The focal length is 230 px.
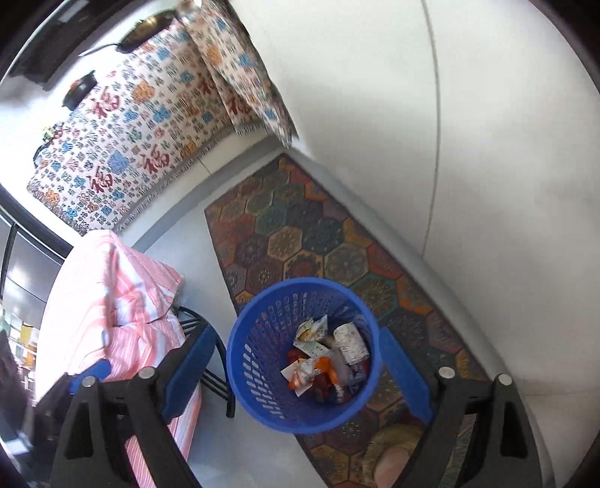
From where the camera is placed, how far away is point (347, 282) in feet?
1.97

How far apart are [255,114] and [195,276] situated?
2.198 ft

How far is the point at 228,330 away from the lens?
25.70 inches

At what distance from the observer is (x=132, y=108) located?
0.55 m

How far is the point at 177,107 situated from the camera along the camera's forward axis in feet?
2.14

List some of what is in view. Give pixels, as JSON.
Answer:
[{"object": "pink-and-white striped cloth", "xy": [113, 308]}]

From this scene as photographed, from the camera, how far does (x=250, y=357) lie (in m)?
0.39

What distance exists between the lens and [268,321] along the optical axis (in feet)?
1.39

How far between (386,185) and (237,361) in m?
0.42

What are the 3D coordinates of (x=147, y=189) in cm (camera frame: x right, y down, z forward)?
(-64.7, -30.8, 82.1)

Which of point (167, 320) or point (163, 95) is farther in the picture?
point (163, 95)

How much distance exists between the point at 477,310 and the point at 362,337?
23.9cm

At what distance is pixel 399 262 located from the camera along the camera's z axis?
0.57m

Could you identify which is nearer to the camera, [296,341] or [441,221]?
[441,221]

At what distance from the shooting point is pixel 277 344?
1.542ft

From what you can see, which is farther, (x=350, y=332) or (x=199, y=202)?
(x=199, y=202)

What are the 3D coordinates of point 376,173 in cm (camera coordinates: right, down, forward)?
(16.1, -17.2, 42.2)

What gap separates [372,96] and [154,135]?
0.82 m
